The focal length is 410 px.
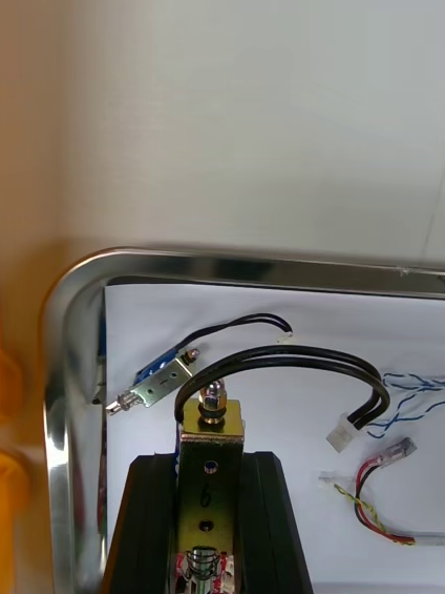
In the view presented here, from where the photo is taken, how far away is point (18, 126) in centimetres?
16.7

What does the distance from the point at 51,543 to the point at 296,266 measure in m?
0.184

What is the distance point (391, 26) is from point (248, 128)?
2.80 inches

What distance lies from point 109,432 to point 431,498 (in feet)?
0.637

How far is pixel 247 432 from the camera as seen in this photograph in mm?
229

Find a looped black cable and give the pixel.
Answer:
(281,360)

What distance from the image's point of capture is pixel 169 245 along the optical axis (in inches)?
7.49

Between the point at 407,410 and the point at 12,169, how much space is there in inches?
9.17

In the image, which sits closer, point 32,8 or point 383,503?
point 32,8

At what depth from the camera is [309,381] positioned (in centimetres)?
22.0

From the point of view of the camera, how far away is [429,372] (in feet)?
0.733

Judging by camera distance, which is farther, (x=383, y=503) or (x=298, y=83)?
(x=383, y=503)

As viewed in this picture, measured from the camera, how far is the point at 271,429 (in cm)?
22.9

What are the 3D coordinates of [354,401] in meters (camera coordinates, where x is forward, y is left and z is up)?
(0.226, -0.070, -0.055)

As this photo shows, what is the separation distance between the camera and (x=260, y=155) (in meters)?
0.179

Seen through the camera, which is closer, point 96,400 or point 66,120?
point 66,120

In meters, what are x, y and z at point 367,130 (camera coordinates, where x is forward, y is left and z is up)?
(0.179, -0.064, 0.073)

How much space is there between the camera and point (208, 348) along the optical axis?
209 mm
